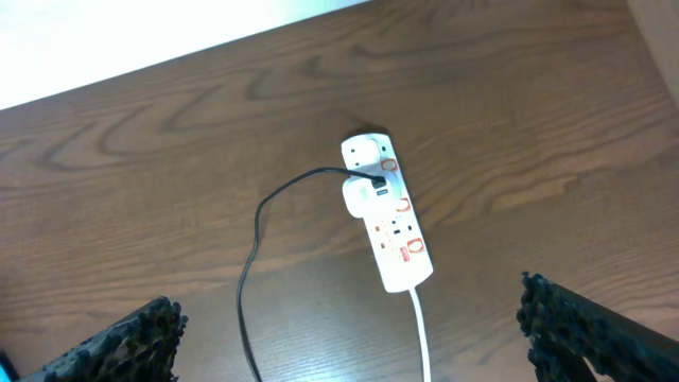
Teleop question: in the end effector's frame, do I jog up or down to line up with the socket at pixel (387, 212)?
Down.
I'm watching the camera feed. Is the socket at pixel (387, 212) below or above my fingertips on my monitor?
Above.
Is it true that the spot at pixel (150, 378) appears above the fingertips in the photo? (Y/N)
N.
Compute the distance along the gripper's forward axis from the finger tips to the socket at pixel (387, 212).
31.8 cm.
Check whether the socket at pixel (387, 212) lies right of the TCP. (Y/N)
Y.
